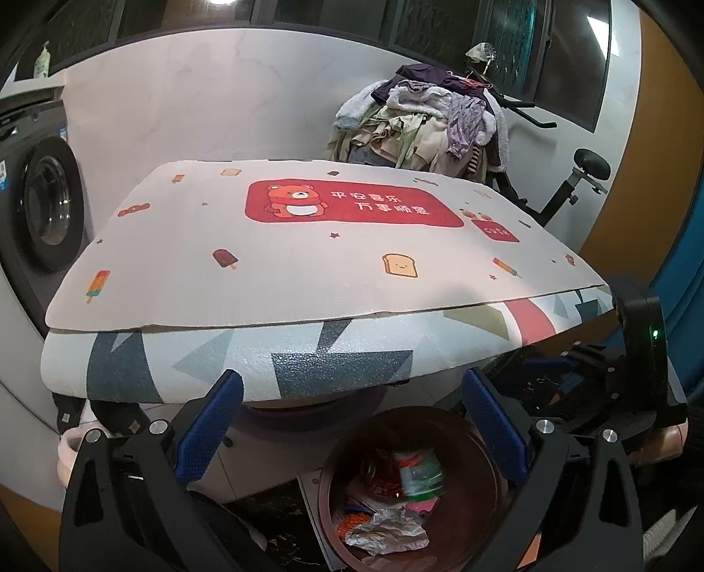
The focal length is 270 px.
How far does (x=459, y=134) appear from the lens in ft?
2.702

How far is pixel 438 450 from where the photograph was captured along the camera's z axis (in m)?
0.376

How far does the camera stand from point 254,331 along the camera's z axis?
213mm

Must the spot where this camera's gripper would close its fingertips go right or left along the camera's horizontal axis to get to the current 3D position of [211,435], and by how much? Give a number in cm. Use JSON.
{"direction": "left", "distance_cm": 4.9}

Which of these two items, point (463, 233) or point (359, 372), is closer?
point (359, 372)

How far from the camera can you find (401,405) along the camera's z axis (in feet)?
2.340

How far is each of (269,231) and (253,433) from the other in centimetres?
41.8

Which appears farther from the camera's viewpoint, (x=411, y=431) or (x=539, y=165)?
(x=539, y=165)

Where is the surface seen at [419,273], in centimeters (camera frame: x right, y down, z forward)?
(8.1, -2.2, 30.9)

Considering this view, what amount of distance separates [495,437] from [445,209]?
1.613ft

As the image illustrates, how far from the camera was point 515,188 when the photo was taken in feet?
4.346

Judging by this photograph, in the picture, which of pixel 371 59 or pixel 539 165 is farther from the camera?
pixel 539 165

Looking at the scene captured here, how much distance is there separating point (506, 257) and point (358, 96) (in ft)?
3.479

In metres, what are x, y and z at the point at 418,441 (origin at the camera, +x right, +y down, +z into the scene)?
(0.112, 0.244, 0.386)

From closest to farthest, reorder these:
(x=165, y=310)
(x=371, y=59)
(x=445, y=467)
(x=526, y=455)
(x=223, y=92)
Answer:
(x=526, y=455) → (x=165, y=310) → (x=445, y=467) → (x=223, y=92) → (x=371, y=59)

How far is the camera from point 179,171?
0.455 metres

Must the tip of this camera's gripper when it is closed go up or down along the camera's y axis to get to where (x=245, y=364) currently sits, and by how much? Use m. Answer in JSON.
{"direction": "down", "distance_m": 0.021}

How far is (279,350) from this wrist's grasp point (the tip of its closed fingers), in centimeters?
9.4

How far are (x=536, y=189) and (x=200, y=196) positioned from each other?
1.615 m

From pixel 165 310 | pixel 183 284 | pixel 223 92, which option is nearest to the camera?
pixel 165 310

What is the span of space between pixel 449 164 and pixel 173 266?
3.137 ft

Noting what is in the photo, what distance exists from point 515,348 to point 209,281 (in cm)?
33.6

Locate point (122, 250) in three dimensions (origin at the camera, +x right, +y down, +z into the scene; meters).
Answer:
(-0.287, -0.053, 0.249)

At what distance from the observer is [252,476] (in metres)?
0.485

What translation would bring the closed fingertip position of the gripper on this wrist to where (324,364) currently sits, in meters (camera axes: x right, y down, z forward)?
(-0.020, 0.021, 0.076)

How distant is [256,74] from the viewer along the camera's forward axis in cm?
81.2

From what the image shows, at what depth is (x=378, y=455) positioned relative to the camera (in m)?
0.390
